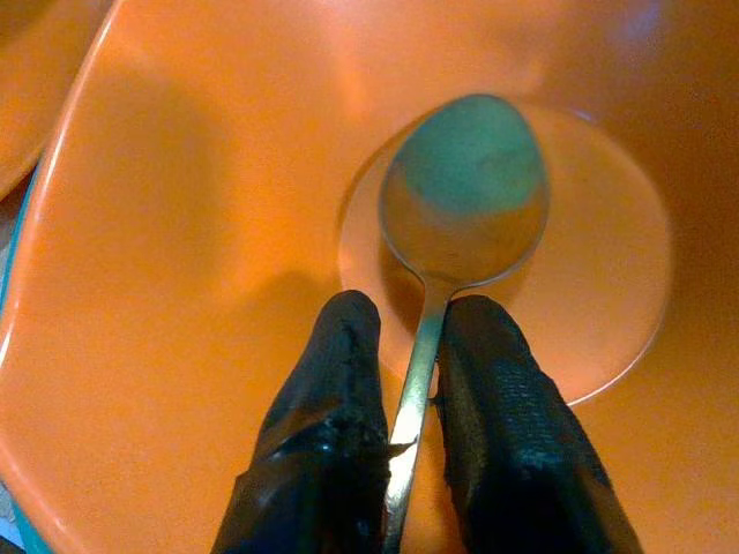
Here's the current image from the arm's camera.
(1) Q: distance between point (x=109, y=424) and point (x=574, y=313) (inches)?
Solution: 4.3in.
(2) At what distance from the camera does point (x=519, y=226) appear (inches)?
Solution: 4.8in.
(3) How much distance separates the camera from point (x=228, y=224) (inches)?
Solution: 4.8in.
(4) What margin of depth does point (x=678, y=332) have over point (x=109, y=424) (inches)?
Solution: 0.9in.
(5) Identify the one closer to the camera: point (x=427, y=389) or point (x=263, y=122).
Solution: Point (x=427, y=389).
